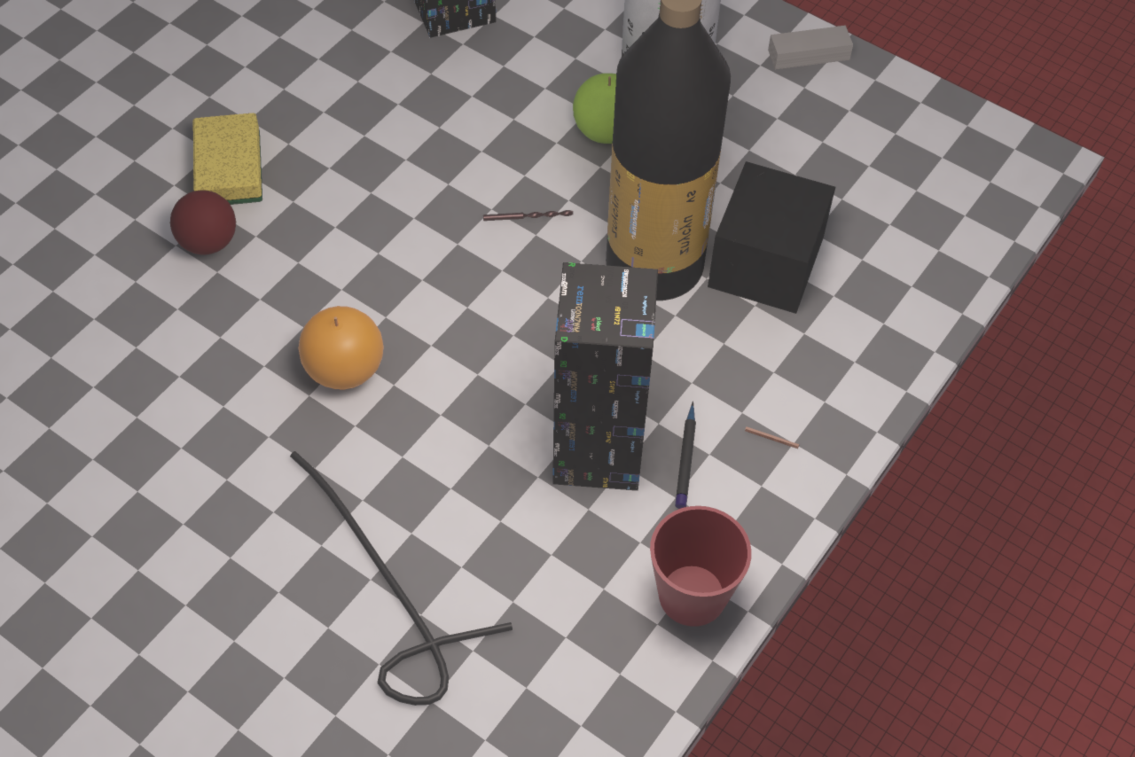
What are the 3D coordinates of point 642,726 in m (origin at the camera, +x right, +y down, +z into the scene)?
(0.055, 0.257, 1.139)

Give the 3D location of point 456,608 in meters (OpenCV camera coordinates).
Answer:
(-0.086, 0.177, 1.190)

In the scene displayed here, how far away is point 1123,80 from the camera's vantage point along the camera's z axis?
2.618 m

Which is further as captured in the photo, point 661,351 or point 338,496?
point 661,351

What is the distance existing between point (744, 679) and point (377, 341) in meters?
0.936

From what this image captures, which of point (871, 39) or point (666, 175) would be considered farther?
point (871, 39)

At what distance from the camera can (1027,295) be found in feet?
7.752

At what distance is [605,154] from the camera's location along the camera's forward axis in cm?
144.9

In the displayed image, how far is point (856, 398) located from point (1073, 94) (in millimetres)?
1515

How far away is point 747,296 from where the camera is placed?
4.441ft

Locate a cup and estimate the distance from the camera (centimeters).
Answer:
[698, 563], 120.4 centimeters

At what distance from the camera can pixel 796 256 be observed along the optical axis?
129.2 cm

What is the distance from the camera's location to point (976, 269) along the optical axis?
1.379 meters

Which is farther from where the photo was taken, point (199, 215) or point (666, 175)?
point (199, 215)

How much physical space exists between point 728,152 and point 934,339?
0.270m

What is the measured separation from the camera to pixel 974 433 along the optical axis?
2.224 meters

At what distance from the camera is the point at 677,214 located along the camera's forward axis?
1.258 m

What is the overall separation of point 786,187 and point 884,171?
0.155m
